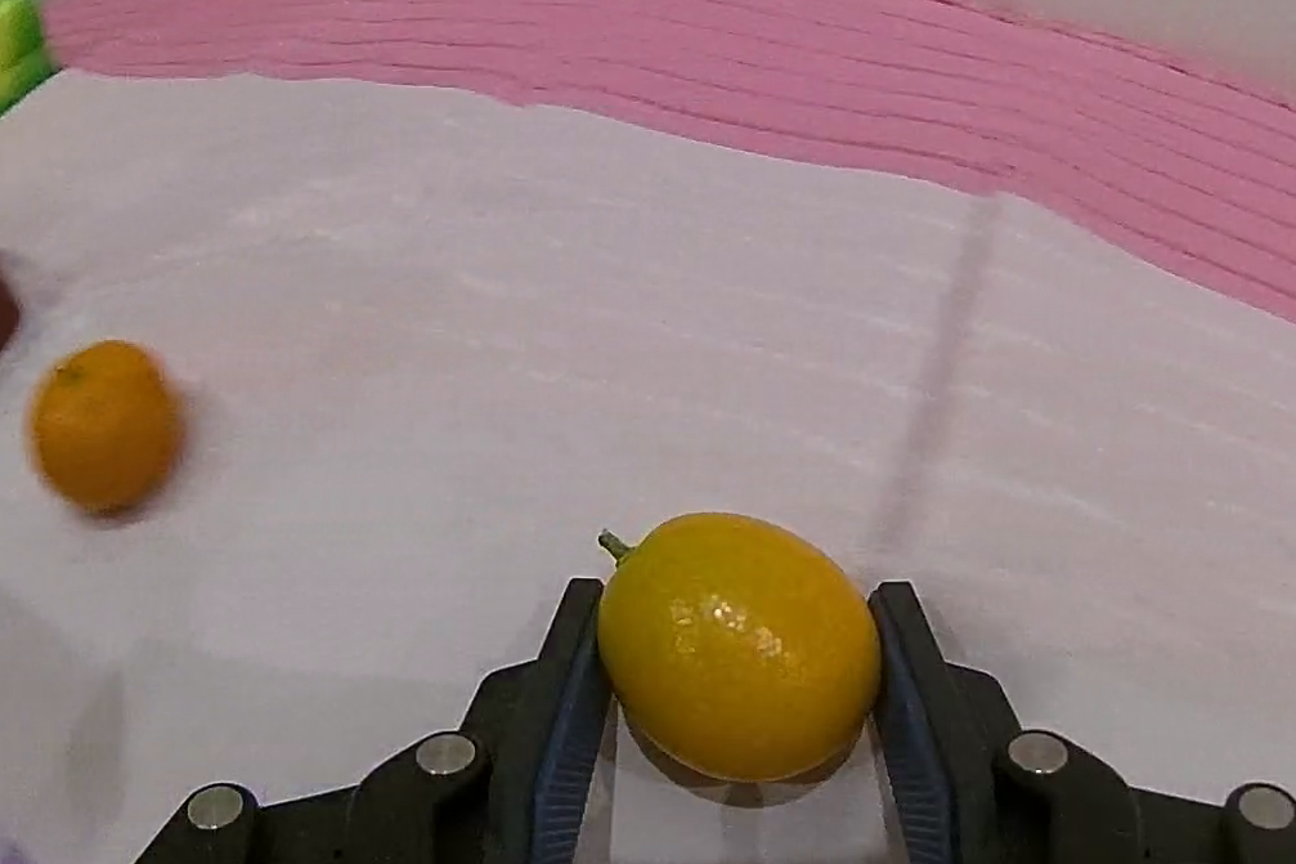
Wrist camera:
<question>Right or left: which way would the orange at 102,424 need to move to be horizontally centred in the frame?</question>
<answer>right</answer>
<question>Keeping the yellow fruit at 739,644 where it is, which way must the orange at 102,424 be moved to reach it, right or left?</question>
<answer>right</answer>
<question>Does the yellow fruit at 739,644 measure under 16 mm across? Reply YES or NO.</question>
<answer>NO</answer>
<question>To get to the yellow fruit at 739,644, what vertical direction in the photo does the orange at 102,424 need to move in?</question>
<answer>down</answer>
